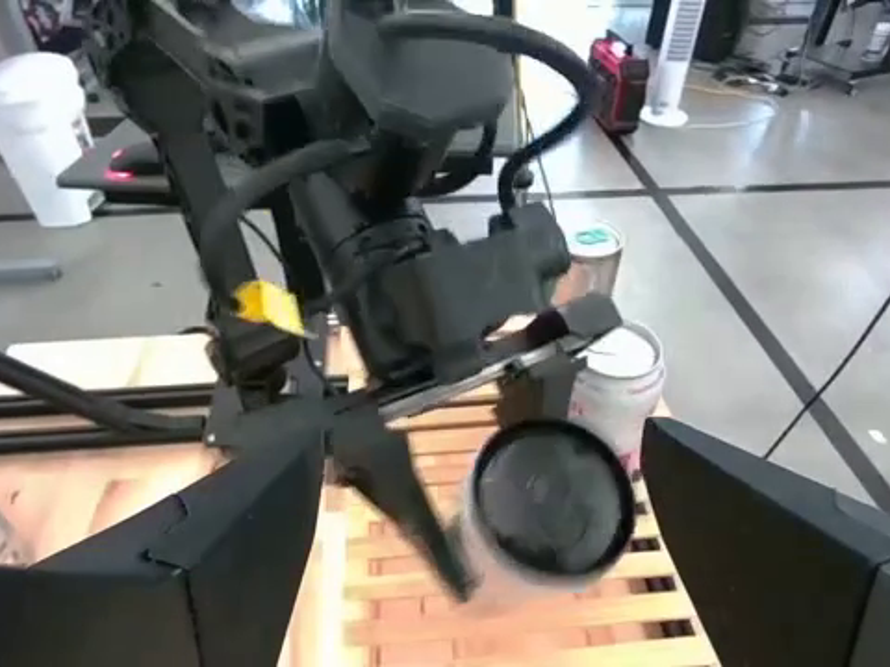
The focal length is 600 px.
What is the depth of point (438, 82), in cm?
19.7
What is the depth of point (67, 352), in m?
0.77
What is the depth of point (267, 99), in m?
0.26
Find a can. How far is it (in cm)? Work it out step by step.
Pixel: (549, 490)
Edge pixels: (520, 422), (560, 592)
Span in pixels = √((560 - 520)² + (592 - 422)²) = 175 px
Real span ≈ 5.5 cm
Distance = focal length × real span / span in pixels = 600 × 5.5 / 175 = 18.9 cm
